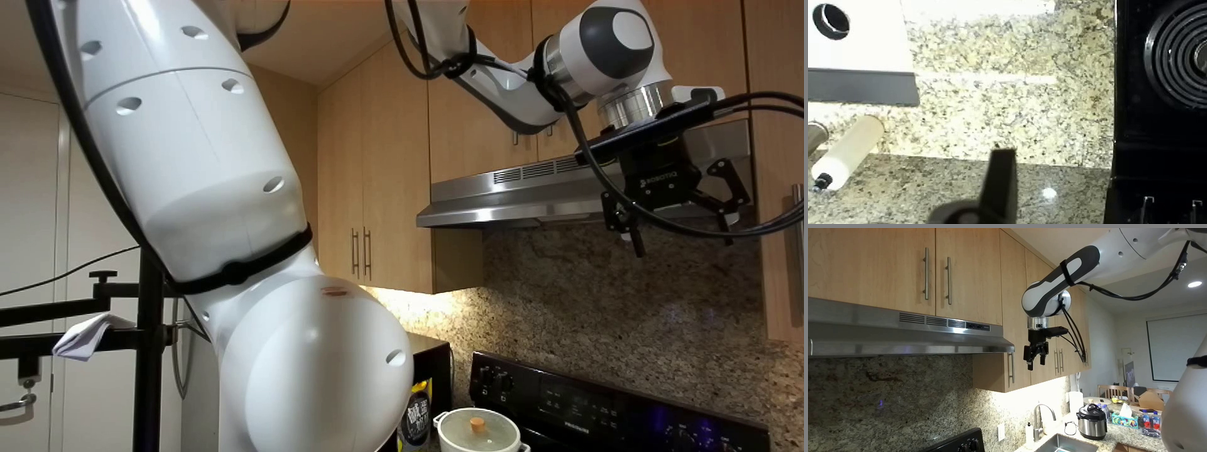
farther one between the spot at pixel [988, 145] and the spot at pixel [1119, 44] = spot at pixel [988, 145]
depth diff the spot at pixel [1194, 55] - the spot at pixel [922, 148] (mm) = -295
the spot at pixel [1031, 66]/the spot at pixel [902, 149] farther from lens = spot at pixel [902, 149]
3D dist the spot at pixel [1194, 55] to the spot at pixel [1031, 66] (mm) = 283
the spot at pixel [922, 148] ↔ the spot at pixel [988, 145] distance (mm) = 143
